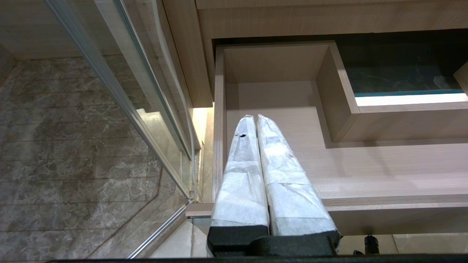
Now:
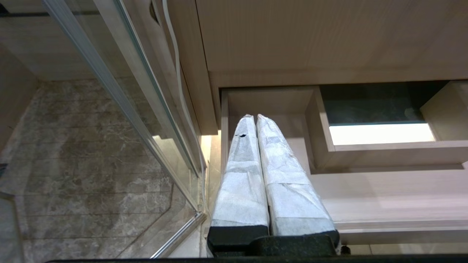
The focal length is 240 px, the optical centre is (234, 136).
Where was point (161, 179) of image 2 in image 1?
[147, 163]
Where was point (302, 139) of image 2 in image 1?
[313, 109]
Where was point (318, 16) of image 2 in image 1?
out of view
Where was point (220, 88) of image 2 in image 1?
[213, 41]
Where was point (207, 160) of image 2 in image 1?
[202, 142]
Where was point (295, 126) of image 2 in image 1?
[305, 94]
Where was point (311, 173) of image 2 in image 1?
[326, 147]
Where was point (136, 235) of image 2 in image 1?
[117, 227]
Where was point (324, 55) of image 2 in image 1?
out of view
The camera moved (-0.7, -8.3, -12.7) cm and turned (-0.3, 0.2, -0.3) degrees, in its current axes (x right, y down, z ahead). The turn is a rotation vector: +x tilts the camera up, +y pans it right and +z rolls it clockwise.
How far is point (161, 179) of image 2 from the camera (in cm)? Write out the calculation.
Same point in image 1: (147, 163)
Lens distortion: small
Without the rotation = (147, 163) rotated by (0.3, -0.2, 0.3) degrees = (146, 161)
Shift in y = 161 - 179 = -18 px
Pixels from centre = 161 - 136 = 25 px
Depth = (focal length × move down - pixels from centre × move ahead) / shift = (240 × (-8.3) - 25 × (-12.7)) / (-18) = (-1992 - (-317.5)) / (-18) = -1674.5 / (-18) = 93.0 cm
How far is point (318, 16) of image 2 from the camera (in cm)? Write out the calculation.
Same point in image 1: out of view, so can't triangulate
Depth by eye ≈ 45.8 cm
